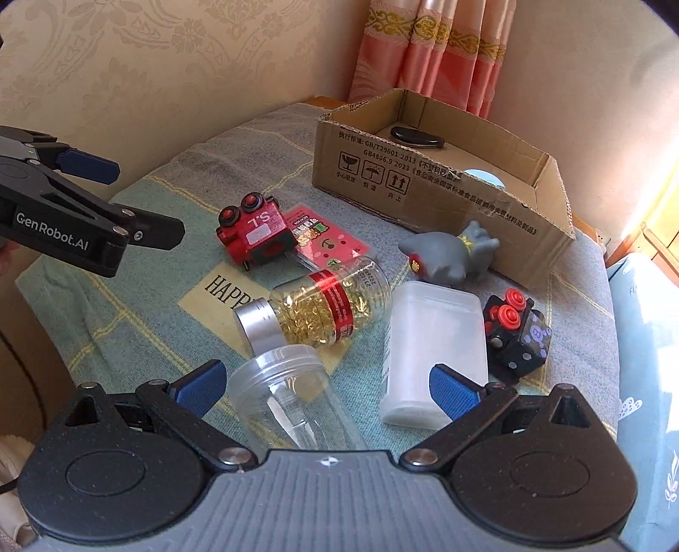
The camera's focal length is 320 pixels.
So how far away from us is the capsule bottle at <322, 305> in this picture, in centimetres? Roughly 17.9 centimetres from the viewpoint.
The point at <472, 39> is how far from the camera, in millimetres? Approximately 479 millimetres.
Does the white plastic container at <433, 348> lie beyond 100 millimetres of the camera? Yes.
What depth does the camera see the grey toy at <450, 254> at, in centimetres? About 22.2 centimetres.
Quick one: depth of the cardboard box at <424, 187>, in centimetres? 25.4 centimetres or so.
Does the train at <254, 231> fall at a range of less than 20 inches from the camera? Yes.
